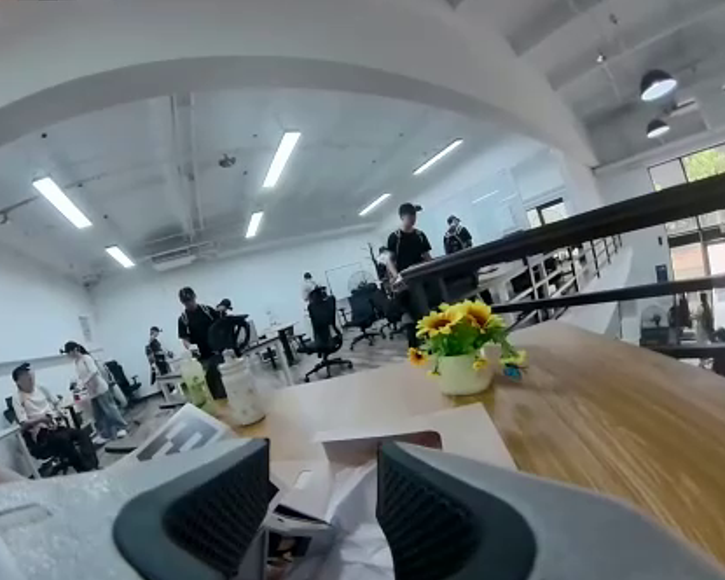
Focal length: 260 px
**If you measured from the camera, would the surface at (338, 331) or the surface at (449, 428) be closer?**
the surface at (449, 428)

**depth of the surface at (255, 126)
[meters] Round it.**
approximately 3.1 meters

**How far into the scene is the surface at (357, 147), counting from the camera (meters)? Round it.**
approximately 4.5 meters

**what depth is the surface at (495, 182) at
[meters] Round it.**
approximately 4.8 meters

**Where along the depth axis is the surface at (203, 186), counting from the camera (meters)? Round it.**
approximately 3.7 meters

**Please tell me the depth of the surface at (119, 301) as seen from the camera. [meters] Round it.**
approximately 4.4 meters

